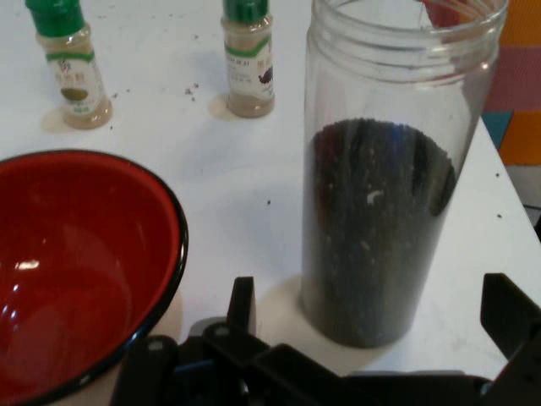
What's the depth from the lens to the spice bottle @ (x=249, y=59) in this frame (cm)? 38 cm
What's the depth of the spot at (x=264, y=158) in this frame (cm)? 38 cm
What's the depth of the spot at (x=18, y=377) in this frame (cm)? 27 cm
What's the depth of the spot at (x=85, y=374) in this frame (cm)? 21 cm
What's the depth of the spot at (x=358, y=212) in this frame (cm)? 20 cm
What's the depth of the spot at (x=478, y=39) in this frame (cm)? 15 cm
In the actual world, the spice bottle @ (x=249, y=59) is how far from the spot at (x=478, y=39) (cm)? 25 cm
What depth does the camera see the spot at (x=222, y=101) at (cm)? 43 cm
